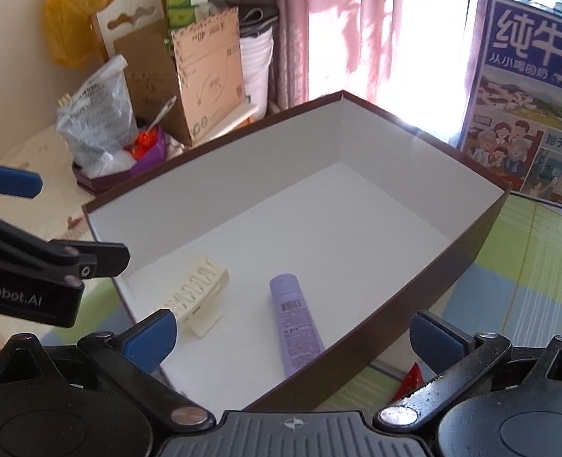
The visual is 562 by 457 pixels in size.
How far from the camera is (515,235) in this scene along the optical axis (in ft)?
1.335

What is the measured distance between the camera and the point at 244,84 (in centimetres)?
144.3

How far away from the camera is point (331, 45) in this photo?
56.91 inches

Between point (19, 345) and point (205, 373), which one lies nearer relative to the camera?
point (19, 345)

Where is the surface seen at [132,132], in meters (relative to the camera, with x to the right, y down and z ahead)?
(-0.483, -0.307, 1.054)

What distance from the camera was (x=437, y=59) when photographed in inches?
52.00

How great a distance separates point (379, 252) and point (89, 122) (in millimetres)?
980

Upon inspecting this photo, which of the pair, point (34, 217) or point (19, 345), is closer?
point (19, 345)

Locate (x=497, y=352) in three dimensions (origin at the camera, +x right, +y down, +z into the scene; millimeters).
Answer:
(54, 32, 74)

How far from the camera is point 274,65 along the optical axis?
62.81 inches

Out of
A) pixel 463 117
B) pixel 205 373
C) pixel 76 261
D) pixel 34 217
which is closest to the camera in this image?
pixel 76 261

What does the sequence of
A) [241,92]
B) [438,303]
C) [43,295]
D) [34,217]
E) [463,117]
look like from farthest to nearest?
[241,92] → [34,217] → [463,117] → [438,303] → [43,295]

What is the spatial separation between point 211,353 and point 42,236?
81.4 centimetres

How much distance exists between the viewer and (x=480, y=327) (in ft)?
1.066

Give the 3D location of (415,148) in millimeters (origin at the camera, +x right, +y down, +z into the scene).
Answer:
(155, -92, 385)

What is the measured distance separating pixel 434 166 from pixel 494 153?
0.467 feet

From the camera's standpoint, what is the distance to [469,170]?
33.5cm

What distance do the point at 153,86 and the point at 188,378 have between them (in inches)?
40.03

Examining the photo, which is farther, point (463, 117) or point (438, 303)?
point (463, 117)

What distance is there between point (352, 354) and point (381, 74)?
1461 mm

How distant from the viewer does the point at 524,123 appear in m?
0.377

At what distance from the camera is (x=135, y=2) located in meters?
1.133
